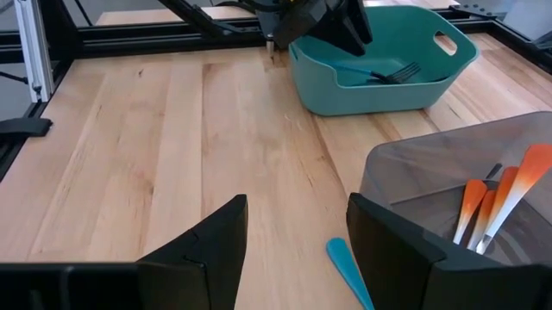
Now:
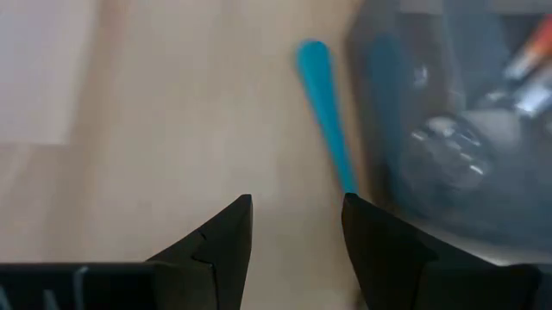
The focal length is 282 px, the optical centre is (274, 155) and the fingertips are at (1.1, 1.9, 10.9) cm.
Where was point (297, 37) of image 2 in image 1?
[325, 233]
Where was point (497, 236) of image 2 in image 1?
out of view
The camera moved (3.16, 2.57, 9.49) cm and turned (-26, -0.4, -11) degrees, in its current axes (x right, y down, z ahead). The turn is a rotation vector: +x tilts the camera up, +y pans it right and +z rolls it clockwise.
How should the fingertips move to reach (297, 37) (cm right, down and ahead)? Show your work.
In image 1: (325, 233)
Lens distortion: small
Corrected for the turn = (325, 233) rotated by (26, 0.4, 11) degrees = (322, 112)
Shift in y = 112 - 37 = 75 px
Pixels from centre = 112 - 155 = -43 px
Depth = (focal length * move down - pixels from centre * move ahead) / shift = (282 * 2.57 - (-43) * 9.49) / 75 = (724.74 - (-408.07)) / 75 = 1132.81 / 75 = 15.1 cm
Right of the camera = (x - centre x) * depth / focal length = (297 - 274) * 15.1 / 282 = 1.2 cm
Down from the camera = (y - centre y) * depth / focal length = (37 - 155) * 15.1 / 282 = -6.3 cm
From the fingertips = (right, down, depth) - fingertips = (1.2, -6.3, 15.1) - (1.1, 1.9, 10.9) = (0.1, -8.2, 4.2) cm
Between the fingers? no
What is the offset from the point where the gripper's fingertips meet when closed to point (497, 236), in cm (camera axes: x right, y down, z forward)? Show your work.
In image 1: out of view, so can't triangulate
Depth by eye: about 12.4 cm
Right of the camera: about 10.0 cm
Down from the camera: about 3.6 cm
From the fingertips = (right, down, depth) - fingertips = (10.0, 3.6, 12.4) - (1.1, 1.9, 10.9) = (8.9, 1.7, 1.5) cm
Between the fingers? no
